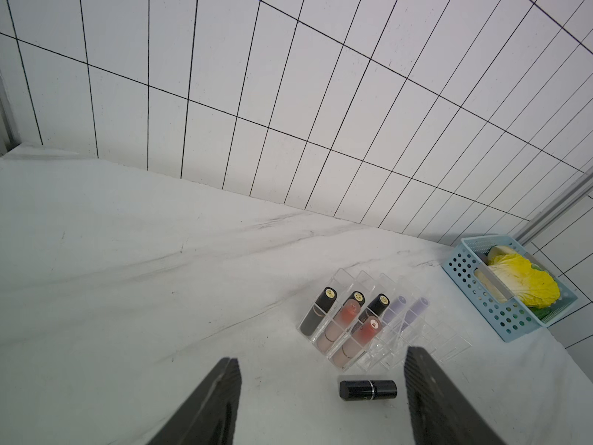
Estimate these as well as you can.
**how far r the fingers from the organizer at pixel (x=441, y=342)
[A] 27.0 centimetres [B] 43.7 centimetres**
[B] 43.7 centimetres

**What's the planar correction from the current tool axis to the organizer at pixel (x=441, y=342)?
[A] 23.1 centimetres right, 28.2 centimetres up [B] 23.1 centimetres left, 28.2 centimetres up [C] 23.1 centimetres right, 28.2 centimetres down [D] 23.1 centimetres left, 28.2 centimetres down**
[C] 23.1 centimetres right, 28.2 centimetres down

